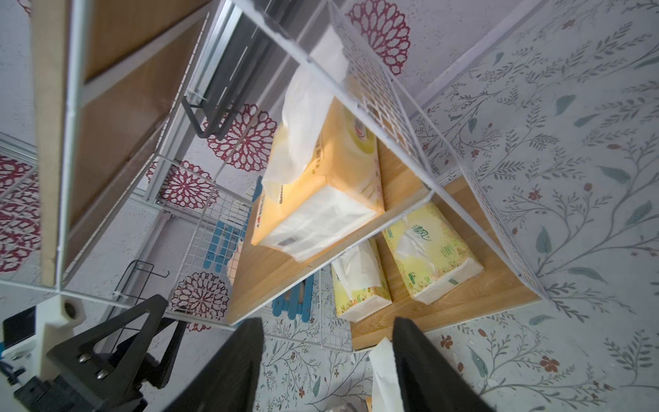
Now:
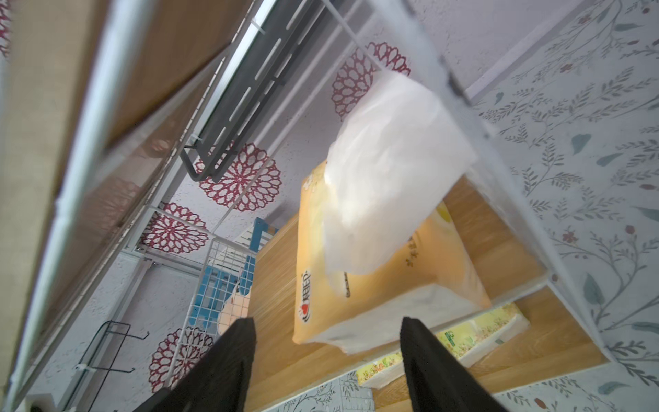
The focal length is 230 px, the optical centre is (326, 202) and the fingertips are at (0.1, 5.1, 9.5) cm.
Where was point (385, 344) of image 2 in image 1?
[323, 250]
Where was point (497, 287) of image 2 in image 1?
[394, 201]
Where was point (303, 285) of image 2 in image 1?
[261, 203]
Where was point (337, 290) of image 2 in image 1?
[275, 199]
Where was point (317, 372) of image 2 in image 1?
[280, 279]
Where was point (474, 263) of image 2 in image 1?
[383, 186]
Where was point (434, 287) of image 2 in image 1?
[328, 187]
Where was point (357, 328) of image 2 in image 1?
[294, 231]
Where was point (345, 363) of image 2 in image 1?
[298, 269]
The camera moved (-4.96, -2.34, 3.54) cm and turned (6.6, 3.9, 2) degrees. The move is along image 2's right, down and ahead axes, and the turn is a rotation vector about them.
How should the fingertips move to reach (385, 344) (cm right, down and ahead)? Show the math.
Match in image 1: (323, 250)
Lens distortion: small
Corrected for the turn = (323, 250) rotated by (-6.6, -3.9, -2) degrees = (309, 279)
Parallax in x = 309 - 385 = -76 px
Pixels from centre = 309 - 326 = -17 px
Depth = (focal length * move right - pixels from centre * move ahead) / parallax = (230 * (-4.96) - (-17) * 3.54) / (-76) = (-1140.8 - (-60.18)) / (-76) = -1080.62 / (-76) = 14.2 cm
Right of the camera ≈ 3.6 cm
Down from the camera ≈ 8.2 cm
Offset = (right, down, depth) - fingertips = (3.6, 8.2, 14.2) - (0.1, 5.1, 9.5) = (3.5, 3.1, 4.7) cm
Would closing now pinch that exact spot? no
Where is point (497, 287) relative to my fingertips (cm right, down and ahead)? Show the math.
Match in image 1: (394, 201)
Lens distortion: small
Corrected for the turn = (394, 201) rotated by (-6.6, -3.9, -2) degrees = (378, 225)
Parallax in x = 378 - 497 = -119 px
Pixels from centre = 378 - 326 = 52 px
Depth = (focal length * move right - pixels from centre * move ahead) / parallax = (230 * (-4.96) - 52 * 3.54) / (-119) = (-1140.8 - 184.08) / (-119) = -1324.88 / (-119) = 11.1 cm
Right of the camera ≈ 8.3 cm
Down from the camera ≈ 3.8 cm
Offset = (right, down, depth) - fingertips = (8.3, 3.8, 11.1) - (0.1, 5.1, 9.5) = (8.2, -1.3, 1.6) cm
Would closing now pinch that exact spot? no
